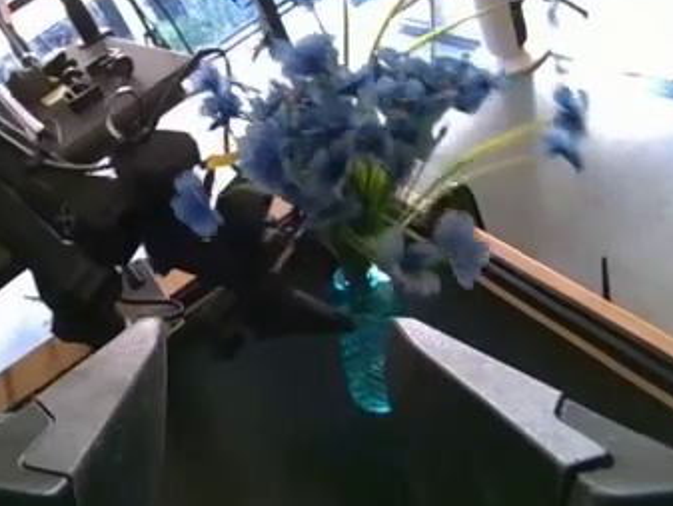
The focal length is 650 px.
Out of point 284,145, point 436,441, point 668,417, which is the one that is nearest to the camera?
point 436,441

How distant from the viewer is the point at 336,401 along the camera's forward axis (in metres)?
0.641

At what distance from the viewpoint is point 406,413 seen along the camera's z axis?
0.330 feet

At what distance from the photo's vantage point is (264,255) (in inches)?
20.53

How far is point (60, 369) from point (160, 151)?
1.428 ft

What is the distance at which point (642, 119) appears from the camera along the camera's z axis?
2.167 metres

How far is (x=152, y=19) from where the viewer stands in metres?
3.261

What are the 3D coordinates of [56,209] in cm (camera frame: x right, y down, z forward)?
(-25.9, -4.0, 56.6)

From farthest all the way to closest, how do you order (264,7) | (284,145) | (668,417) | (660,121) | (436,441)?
(264,7), (660,121), (668,417), (284,145), (436,441)

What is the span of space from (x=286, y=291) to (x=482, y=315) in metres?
0.235

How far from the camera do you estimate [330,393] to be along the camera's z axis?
65.2cm

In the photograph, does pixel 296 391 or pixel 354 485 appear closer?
pixel 354 485

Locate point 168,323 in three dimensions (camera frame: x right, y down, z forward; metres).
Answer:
(-0.207, 0.086, 0.778)

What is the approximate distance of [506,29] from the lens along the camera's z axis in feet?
8.810

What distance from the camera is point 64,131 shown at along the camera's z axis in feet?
3.416

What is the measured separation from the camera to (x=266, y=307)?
512mm

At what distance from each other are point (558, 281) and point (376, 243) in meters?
0.265

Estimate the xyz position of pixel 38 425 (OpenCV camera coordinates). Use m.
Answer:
(-0.031, 0.018, 0.063)

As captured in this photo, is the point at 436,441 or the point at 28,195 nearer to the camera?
the point at 436,441

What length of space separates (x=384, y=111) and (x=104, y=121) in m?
0.766

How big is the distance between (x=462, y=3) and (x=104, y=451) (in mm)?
3367

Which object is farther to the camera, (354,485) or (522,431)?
(354,485)
